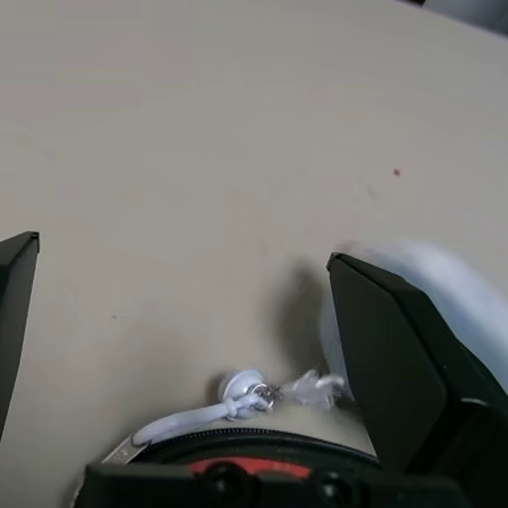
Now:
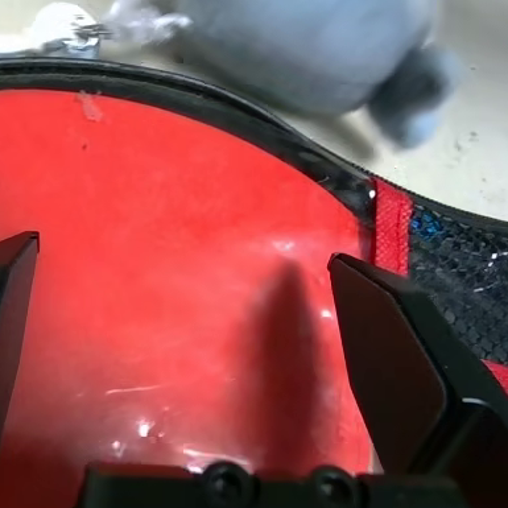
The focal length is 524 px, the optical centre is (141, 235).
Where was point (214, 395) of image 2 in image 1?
out of view
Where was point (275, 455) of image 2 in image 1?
out of view
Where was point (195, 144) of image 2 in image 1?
hidden
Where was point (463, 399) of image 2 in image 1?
on the gripper
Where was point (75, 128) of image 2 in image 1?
hidden
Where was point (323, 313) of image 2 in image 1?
out of view
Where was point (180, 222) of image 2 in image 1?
out of view
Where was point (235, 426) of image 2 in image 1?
out of view
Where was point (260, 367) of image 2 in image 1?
out of view
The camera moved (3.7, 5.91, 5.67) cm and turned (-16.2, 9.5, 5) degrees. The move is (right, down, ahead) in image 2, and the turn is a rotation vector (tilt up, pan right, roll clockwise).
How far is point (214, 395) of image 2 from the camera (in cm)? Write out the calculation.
In image 1: out of view, so can't triangulate
Depth by eye ≈ 12.6 cm
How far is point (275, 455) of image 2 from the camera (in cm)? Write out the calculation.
In image 1: out of view, so can't triangulate
Depth by eye ≈ 12.3 cm
